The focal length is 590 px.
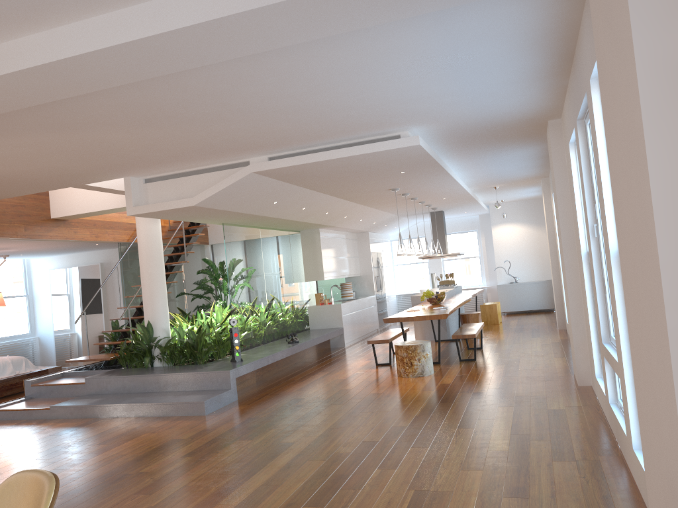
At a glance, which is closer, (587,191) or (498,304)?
(587,191)

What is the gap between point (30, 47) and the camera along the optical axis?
3143 mm

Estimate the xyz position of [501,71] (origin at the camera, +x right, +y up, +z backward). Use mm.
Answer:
(1178, 1326, -4254)

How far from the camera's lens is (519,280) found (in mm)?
14333

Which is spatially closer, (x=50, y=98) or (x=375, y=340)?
(x=50, y=98)

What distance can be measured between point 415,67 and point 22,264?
37.4 feet

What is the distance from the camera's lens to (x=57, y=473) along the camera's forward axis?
4.69 meters

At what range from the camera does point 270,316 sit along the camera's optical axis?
9623 millimetres

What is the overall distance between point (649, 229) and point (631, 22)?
53 cm

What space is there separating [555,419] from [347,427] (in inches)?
68.9

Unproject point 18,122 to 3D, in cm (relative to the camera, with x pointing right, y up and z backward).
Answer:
(-236, 97, -433)

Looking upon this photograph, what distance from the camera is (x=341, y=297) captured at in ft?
42.1

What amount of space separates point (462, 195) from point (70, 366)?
8638mm

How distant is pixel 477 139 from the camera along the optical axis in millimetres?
6589

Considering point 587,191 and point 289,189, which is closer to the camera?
point 587,191

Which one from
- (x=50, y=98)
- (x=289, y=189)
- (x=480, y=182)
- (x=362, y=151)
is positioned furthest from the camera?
(x=480, y=182)

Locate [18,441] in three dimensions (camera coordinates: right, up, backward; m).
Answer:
(-3.24, -1.90, -5.94)

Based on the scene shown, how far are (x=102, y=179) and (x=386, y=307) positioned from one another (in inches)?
342

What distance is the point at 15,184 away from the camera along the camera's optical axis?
255 inches

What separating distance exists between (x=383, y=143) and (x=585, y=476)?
3462 millimetres

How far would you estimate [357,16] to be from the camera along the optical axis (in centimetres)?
293

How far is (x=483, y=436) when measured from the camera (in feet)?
14.8

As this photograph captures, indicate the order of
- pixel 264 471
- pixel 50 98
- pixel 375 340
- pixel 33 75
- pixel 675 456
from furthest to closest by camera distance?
1. pixel 375 340
2. pixel 264 471
3. pixel 50 98
4. pixel 33 75
5. pixel 675 456
